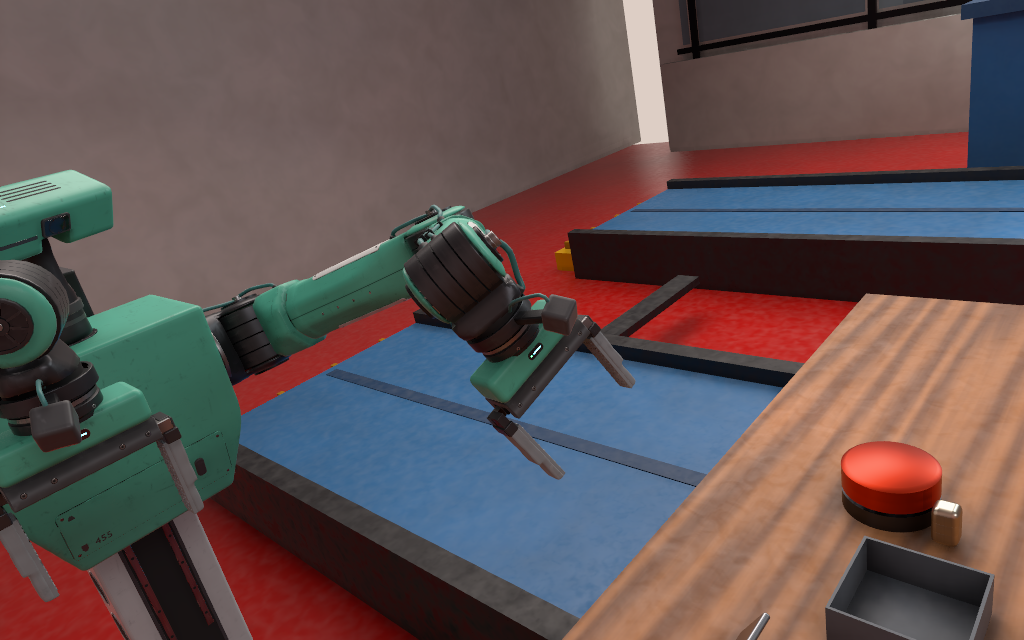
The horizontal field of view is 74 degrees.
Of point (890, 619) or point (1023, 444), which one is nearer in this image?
point (890, 619)

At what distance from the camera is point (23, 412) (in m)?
0.494

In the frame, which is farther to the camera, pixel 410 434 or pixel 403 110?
pixel 403 110

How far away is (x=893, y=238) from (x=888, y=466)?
2.722 m

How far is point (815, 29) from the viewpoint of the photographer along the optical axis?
663.3 centimetres

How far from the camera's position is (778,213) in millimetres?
4088

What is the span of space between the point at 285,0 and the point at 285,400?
3.942m

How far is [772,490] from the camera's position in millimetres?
932

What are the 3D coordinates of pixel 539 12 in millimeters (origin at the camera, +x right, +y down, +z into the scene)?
(309, -3457, 7636)

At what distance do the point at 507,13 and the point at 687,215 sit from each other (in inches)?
158.46

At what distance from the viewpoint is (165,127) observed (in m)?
4.945

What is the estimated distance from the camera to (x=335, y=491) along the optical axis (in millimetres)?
2235

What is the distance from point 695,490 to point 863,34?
681.2 cm

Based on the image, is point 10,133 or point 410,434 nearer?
point 410,434

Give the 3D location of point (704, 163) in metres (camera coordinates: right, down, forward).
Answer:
(2.025, -1.646, 7.144)

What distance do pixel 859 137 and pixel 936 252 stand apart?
427.0 cm

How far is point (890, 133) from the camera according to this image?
256.48 inches

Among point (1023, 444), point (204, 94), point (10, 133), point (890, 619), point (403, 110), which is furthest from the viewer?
point (403, 110)

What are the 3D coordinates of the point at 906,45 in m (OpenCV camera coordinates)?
(3.570, -2.484, 6.147)

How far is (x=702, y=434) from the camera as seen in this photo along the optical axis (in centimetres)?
211.1

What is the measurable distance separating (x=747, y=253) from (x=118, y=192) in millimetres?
4215

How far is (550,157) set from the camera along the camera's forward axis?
803.6 centimetres

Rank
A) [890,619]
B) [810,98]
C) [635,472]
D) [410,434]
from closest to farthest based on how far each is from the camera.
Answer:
[890,619] → [635,472] → [410,434] → [810,98]
